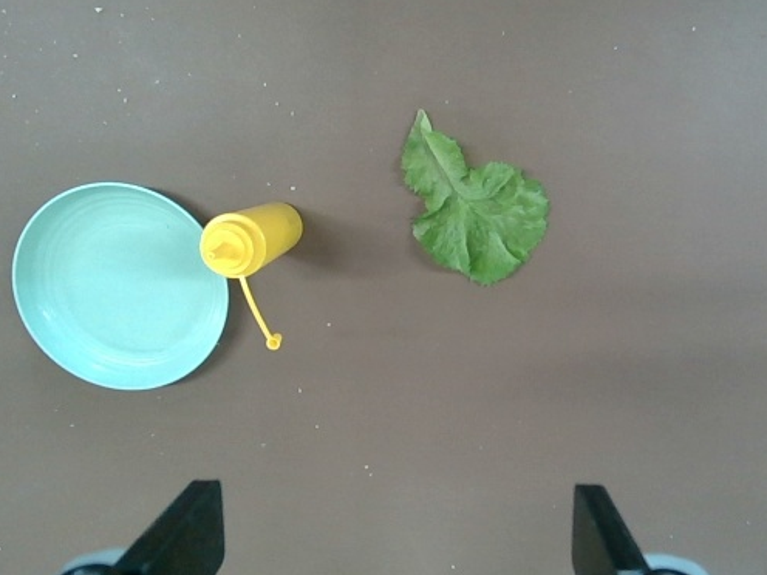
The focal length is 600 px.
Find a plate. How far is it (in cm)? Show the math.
Position in the image: (118, 294)
Edges: (73, 189), (163, 385)
Size in the image = sqrt((163 - 73)^2 + (385 - 189)^2) = 216 px
Physical size: about 19.8 cm
Depth = focal length * physical size / size in the image = 600 * 19.8 / 216 = 55.0 cm
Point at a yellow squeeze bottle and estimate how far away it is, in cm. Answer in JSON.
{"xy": [242, 240], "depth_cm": 42.1}
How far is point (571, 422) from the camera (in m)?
0.618
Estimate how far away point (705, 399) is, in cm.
61.5
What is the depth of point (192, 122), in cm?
54.7
